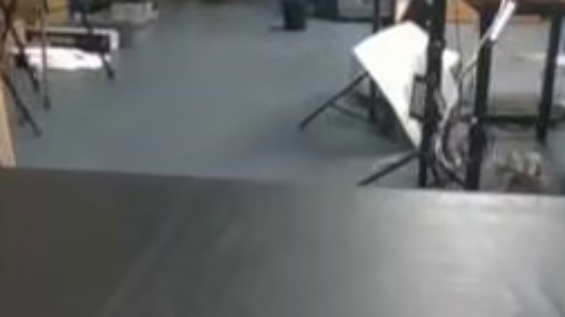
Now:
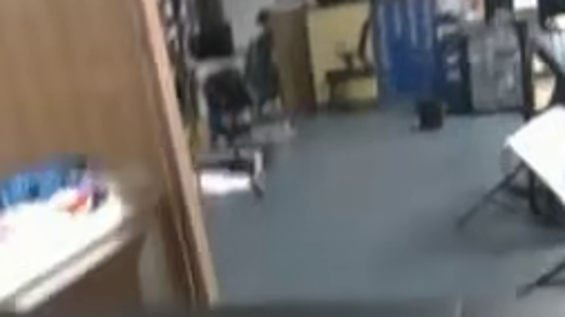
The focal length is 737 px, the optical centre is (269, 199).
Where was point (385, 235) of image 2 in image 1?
[227, 129]
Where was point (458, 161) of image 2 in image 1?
[312, 65]
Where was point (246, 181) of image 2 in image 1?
[99, 60]
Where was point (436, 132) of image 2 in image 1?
[298, 34]
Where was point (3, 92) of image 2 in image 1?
out of view
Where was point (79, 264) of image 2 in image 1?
out of view
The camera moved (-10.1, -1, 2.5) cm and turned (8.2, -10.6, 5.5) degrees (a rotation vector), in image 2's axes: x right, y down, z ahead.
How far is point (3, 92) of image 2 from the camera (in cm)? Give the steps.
In image 1: out of view, so can't triangulate
Estimated depth ~ 155.4 cm
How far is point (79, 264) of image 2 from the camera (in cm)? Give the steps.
In image 1: out of view, so can't triangulate
Estimated depth ~ 106.1 cm
